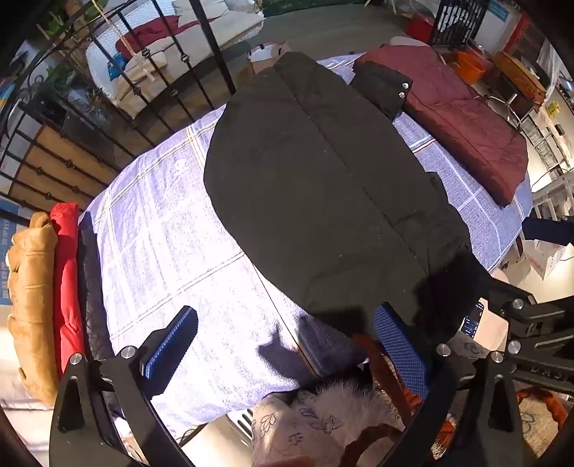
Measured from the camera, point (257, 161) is 309 millimetres away.
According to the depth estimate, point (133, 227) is 418 millimetres from the camera.
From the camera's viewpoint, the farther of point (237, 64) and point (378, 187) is point (237, 64).
